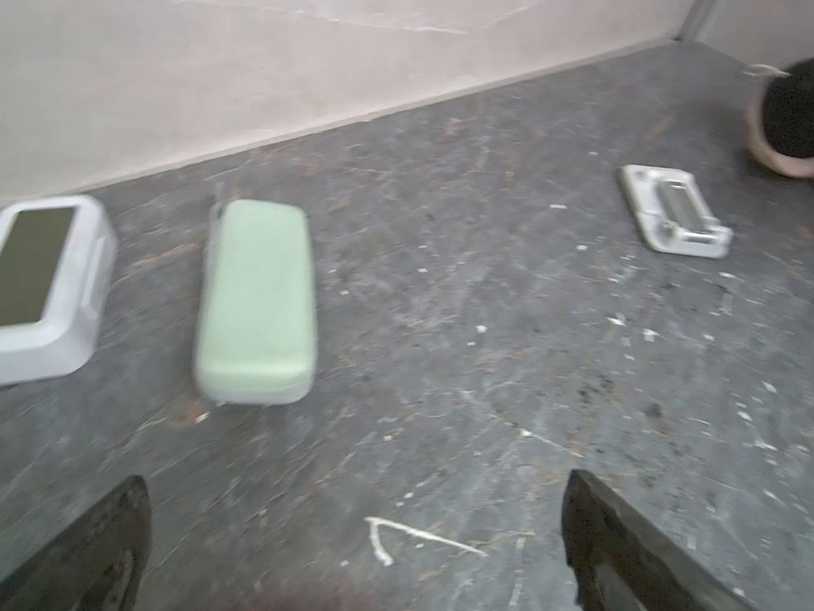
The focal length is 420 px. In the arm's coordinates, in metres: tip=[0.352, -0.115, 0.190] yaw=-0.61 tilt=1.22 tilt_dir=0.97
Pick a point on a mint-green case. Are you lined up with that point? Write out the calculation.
Mint-green case: pixel (257, 324)
Spot straight below the gripper: (363, 609)
Error right in the picture ≈ -0.068 m
Error up in the picture ≈ 0.139 m
Picture right, in the arm's axes = (cos(yaw), sin(yaw)) = (cos(-0.61), sin(-0.61)) = (0.820, -0.573)
Picture up, in the arm's axes = (-sin(yaw), cos(yaw)) = (0.573, 0.820)
Move = error right × picture right + error up × picture up = -0.068 × (0.820, -0.573) + 0.139 × (0.573, 0.820) = (0.024, 0.153) m
Target = tip + move = (0.352, -0.115) + (0.024, 0.153) = (0.376, 0.038) m
Length of the move = √(0.024² + 0.153²) = 0.155 m
Lined up (within 0.02 m)? 0.155 ≥ 0.02, so no
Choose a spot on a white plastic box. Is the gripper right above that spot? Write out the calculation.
White plastic box: pixel (26, 313)
Spot straight below the gripper: (363, 609)
Error right in the picture ≈ -0.224 m
Error up in the picture ≈ 0.146 m
Picture right, in the arm's axes = (cos(yaw), sin(yaw)) = (cos(-0.61), sin(-0.61)) = (0.820, -0.573)
Picture up, in the arm's axes = (-sin(yaw), cos(yaw)) = (0.573, 0.820)
Move = error right × picture right + error up × picture up = -0.224 × (0.820, -0.573) + 0.146 × (0.573, 0.820) = (-0.100, 0.248) m
Target = tip + move = (0.352, -0.115) + (-0.100, 0.248) = (0.252, 0.133) m
Length of the move = √((-0.100)² + 0.248²) = 0.267 m
Lined up (within 0.02 m)? 0.267 ≥ 0.02, so no
